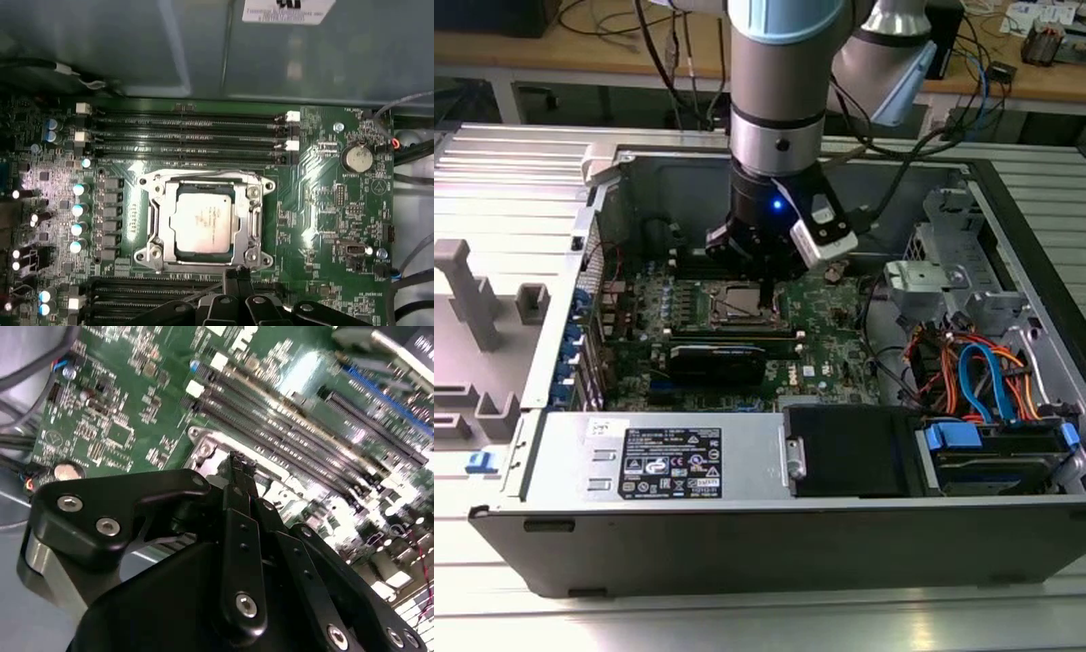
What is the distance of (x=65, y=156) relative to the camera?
20.1 centimetres

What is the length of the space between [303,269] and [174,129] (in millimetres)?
143

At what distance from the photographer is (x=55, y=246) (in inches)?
7.81

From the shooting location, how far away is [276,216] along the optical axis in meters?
0.201

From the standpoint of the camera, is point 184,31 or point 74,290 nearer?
point 184,31

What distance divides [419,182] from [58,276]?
11.60 inches

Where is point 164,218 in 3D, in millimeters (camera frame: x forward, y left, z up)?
(194, 37, -37)

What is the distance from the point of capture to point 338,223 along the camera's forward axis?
202 millimetres

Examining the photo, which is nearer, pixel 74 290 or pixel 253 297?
pixel 253 297

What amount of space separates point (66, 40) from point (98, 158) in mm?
87

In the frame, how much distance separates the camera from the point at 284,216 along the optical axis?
0.202 meters

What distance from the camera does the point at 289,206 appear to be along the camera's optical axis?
202mm

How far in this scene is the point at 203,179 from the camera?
200 millimetres

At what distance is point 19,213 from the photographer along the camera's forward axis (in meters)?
0.197

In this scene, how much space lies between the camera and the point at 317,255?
7.91 inches

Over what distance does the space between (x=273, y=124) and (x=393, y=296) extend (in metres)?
0.150

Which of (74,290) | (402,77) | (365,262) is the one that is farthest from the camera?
(365,262)

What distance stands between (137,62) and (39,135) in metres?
0.107

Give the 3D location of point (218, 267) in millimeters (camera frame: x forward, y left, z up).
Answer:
(197, -1, -74)

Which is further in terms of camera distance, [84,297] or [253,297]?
[84,297]

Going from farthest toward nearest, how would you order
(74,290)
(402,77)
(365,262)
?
(365,262) > (74,290) > (402,77)

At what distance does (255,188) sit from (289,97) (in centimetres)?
7.1

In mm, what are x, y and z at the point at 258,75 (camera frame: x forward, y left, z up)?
(157, -25, 53)
